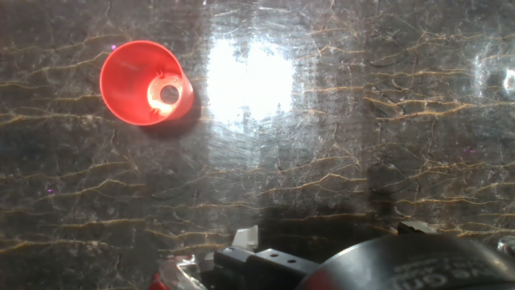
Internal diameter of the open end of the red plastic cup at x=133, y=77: 7.0 centimeters
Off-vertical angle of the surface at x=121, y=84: 5 degrees
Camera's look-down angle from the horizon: 88 degrees
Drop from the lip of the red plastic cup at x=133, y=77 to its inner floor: 9.2 centimeters
